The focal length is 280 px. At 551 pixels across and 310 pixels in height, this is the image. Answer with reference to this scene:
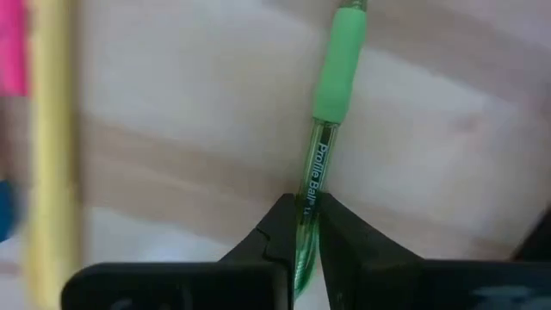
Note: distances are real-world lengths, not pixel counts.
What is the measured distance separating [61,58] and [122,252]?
3.01 inches

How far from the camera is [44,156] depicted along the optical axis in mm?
93

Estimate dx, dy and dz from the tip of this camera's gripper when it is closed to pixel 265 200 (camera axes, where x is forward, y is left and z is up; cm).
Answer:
(0.1, 1.5, 0.1)

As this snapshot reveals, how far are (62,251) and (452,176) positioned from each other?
154 mm

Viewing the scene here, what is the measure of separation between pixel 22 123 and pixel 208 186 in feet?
0.223

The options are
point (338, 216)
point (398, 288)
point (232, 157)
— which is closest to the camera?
point (398, 288)

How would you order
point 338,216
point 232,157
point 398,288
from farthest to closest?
point 232,157 > point 338,216 > point 398,288

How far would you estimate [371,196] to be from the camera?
0.112 metres

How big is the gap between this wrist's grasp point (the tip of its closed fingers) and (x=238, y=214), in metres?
0.026

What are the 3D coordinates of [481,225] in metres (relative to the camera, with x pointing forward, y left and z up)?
(0.118, -0.087, -0.029)

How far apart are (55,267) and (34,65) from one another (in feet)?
0.247

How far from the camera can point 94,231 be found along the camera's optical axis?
0.368 feet

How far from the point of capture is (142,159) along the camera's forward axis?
0.103 m

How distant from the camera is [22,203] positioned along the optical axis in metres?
0.105

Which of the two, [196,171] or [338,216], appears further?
[196,171]

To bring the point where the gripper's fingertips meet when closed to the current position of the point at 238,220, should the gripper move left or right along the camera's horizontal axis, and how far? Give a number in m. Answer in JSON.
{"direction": "left", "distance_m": 0.026}

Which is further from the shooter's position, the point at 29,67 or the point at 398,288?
the point at 29,67

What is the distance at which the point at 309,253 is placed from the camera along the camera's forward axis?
10.9 centimetres

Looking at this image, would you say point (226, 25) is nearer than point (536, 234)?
Yes

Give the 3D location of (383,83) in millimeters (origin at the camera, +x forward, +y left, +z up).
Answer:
(98, -38, 25)

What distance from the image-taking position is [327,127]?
0.322ft

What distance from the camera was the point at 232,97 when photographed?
9.7cm

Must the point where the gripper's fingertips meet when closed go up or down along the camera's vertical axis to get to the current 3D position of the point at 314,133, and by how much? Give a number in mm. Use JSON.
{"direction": "up", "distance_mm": 27}

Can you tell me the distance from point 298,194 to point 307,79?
0.138ft

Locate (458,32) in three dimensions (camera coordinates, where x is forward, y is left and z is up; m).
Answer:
(0.093, -0.061, 0.042)

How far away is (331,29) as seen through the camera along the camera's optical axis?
0.091 metres
